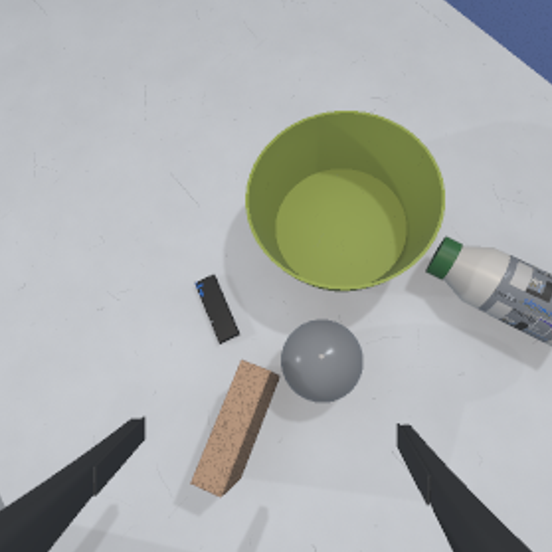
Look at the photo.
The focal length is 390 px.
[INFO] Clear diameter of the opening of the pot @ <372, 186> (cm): 13.3 cm
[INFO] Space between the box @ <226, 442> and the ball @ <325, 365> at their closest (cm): 0.4 cm
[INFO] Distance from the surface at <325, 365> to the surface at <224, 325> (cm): 9.8 cm
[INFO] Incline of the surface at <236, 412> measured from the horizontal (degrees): 0°
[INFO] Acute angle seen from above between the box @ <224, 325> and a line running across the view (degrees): 66°
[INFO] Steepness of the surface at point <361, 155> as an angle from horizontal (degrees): 75°
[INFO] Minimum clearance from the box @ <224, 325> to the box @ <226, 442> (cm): 2.8 cm
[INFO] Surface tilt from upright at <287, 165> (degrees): 14°
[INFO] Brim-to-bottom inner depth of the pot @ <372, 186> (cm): 5.3 cm
